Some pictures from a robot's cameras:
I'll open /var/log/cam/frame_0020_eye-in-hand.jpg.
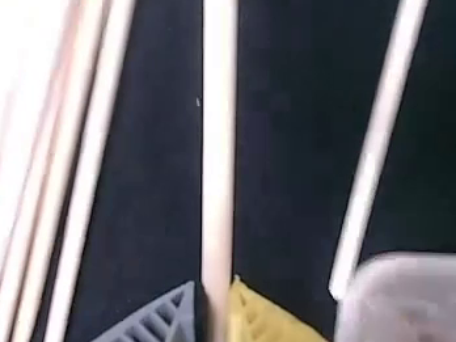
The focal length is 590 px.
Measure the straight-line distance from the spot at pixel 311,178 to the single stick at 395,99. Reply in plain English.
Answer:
The Euclidean distance from the spot at pixel 311,178 to the single stick at 395,99 measures 3.4 centimeters.
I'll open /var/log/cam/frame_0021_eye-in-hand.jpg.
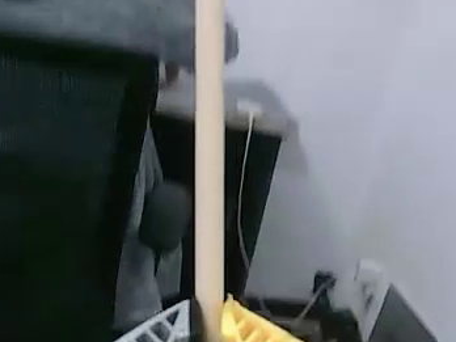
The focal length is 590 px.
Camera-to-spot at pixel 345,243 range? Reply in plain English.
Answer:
The spot at pixel 345,243 appears at a camera distance of 164.6 centimeters.
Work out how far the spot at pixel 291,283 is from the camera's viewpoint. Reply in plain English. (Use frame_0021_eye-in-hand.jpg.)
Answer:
From the lens, the spot at pixel 291,283 is about 170.3 centimeters away.
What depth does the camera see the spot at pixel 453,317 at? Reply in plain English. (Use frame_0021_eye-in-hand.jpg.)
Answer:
The distance between the lens and the spot at pixel 453,317 is 114.5 centimeters.
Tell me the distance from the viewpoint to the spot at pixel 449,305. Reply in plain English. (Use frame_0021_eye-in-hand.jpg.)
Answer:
The spot at pixel 449,305 lies at roughly 116.0 centimeters from the camera.
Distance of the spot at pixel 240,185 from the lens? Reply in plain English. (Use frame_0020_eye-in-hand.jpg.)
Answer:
The camera depth at the spot at pixel 240,185 is 18.5 centimeters.
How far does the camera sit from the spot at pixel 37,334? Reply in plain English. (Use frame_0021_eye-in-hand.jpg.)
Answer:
The distance from the camera to the spot at pixel 37,334 is 74.4 centimeters.
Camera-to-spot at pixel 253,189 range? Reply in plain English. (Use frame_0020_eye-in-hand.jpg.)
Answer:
The estimated depth of the spot at pixel 253,189 from the camera is 18.5 centimeters.
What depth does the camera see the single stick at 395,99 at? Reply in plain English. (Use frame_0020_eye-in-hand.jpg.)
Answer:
The single stick at 395,99 appears at a camera distance of 17.8 centimeters.
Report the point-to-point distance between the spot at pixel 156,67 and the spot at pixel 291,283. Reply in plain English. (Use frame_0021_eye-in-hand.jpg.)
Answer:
The segment joining the spot at pixel 156,67 and the spot at pixel 291,283 has a length of 113.7 centimeters.
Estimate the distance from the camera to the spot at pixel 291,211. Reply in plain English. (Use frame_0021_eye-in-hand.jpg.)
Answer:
The spot at pixel 291,211 has a depth from the camera of 166.1 centimeters.
